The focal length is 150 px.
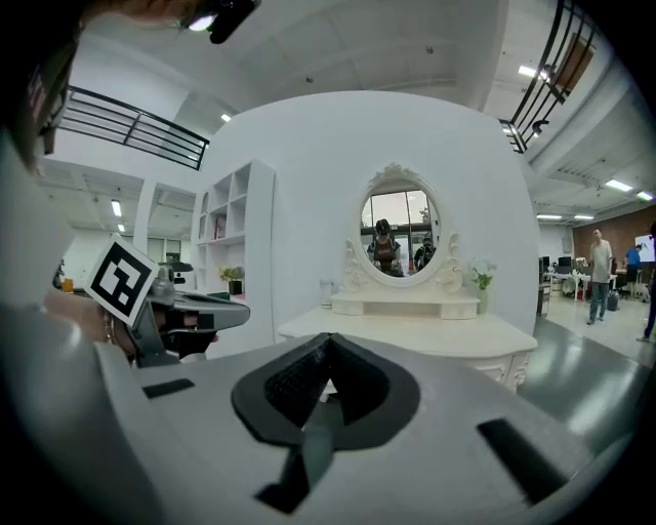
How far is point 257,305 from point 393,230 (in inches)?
41.79

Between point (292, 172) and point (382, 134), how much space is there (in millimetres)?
751

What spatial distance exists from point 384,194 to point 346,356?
956 millimetres

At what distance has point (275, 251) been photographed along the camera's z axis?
1.203m

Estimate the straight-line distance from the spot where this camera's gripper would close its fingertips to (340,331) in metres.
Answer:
0.534

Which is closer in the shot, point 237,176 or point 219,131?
point 237,176

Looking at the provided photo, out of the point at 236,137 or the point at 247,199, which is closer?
the point at 247,199

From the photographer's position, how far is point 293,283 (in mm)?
1104

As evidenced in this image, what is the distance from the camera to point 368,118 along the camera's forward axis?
2.964 ft

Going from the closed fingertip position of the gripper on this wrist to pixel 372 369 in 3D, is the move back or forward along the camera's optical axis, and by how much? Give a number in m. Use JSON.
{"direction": "back", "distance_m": 0.041}

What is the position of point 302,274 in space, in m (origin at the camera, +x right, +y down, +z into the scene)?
(-0.197, 0.116, 1.072)

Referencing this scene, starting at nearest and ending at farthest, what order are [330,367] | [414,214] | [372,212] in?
1. [330,367]
2. [414,214]
3. [372,212]

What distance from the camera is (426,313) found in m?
0.686

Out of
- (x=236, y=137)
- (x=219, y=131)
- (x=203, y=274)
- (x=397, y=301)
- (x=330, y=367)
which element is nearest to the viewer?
(x=330, y=367)

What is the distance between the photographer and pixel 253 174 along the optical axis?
1065 millimetres

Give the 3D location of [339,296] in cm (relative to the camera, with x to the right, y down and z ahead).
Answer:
(4.9, 21.4, 82.9)

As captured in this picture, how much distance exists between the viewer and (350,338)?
0.096 m

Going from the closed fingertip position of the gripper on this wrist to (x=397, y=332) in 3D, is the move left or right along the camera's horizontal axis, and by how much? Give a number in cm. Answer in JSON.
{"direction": "right", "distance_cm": 26.2}

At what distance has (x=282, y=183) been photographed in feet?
3.986

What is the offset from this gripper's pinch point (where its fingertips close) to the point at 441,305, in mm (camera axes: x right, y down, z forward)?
(510, 163, 493)

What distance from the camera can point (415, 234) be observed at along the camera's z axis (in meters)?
0.795

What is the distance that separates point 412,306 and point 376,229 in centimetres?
47.3

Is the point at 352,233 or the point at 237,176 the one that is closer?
the point at 352,233

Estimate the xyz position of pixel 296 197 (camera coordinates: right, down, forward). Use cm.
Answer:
(-26.3, -46.7, 113.2)

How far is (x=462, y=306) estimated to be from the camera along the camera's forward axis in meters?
0.547

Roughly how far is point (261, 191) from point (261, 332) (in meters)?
1.128

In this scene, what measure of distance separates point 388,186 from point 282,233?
2.751ft
